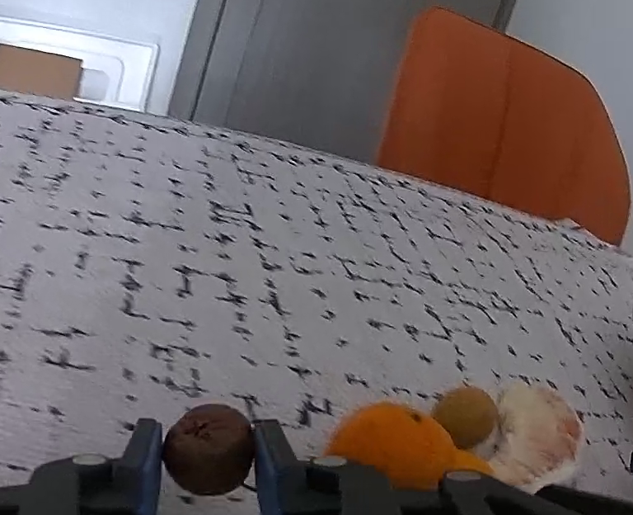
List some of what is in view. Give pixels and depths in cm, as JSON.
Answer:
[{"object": "patterned tablecloth", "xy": [53, 316], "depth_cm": 21.1}, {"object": "peeled citrus segment", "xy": [538, 431], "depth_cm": 24.4}, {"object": "greenish-brown fruit", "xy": [465, 417], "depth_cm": 23.2}, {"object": "small brown round fruit", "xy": [208, 450], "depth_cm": 12.6}]

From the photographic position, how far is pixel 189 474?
12.5cm

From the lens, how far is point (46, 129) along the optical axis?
36.1 centimetres

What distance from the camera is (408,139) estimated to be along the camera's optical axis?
695mm

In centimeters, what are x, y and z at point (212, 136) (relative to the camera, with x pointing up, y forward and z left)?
(9.0, 44.4, 7.6)

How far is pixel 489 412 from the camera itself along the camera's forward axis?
0.236 meters

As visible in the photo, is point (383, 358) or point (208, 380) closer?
point (208, 380)

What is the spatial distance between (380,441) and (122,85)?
155.4 centimetres

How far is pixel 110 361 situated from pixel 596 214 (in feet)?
2.755

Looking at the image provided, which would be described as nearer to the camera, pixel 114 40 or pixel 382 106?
pixel 114 40

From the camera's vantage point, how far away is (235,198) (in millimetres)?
361

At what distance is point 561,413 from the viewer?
25.6 centimetres

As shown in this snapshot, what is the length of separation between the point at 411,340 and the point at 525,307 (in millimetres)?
121

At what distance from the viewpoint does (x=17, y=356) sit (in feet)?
0.612

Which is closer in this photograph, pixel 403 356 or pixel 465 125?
pixel 403 356

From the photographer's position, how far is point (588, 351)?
0.362 m

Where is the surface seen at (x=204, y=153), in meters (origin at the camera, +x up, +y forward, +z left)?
(0.071, 0.409, 0.075)

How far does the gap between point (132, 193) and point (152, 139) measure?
9.2cm
